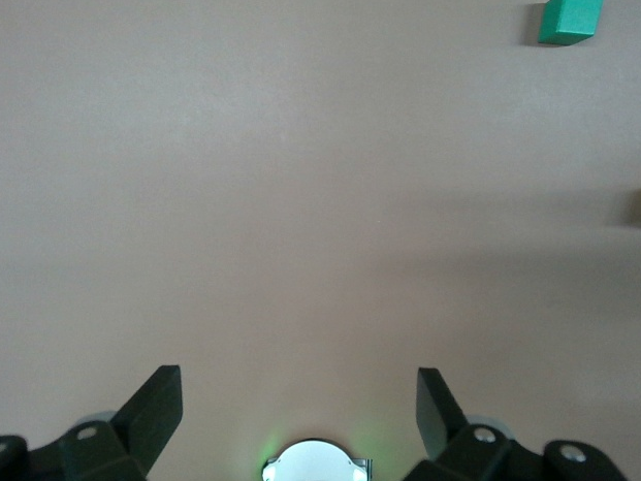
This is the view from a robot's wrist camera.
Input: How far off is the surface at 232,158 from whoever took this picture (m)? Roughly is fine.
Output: 0.60 metres
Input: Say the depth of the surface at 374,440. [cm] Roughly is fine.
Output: 70 centimetres
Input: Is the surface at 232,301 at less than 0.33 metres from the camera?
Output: No
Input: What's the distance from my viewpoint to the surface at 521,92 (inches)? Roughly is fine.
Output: 22 inches
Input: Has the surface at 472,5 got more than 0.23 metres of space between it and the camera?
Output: Yes
